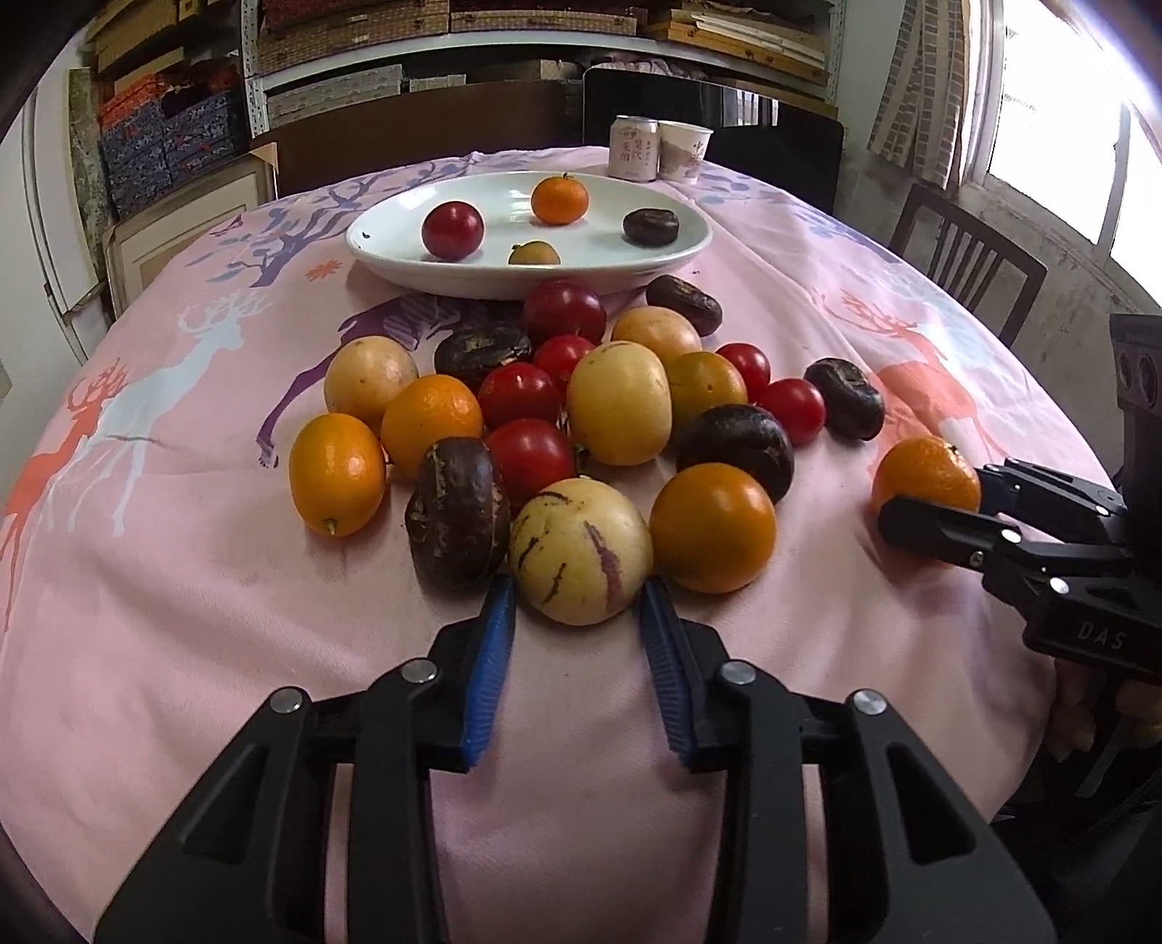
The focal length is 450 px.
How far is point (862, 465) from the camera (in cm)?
16.6
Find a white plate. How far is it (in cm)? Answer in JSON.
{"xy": [470, 279], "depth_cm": 19.8}
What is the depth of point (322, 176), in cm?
87.2
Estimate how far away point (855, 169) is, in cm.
111.1
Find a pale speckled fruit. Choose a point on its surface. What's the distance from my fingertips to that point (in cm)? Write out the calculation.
Where the fingertips would meet: at (574, 594), depth ≈ 13.1 cm
Pale speckled fruit: at (579, 545), depth ≈ 10.8 cm
Forward = object depth − fingertip depth = 10.8 − 13.1 = -2.3 cm
Right of the fingertips ≈ 0.1 cm
Down from the fingertips ≈ -1.8 cm
Straight-line distance = √(forward² + right² + down²) = √((-2.3)² + 0.1² + (-1.8)²) = 2.9 cm
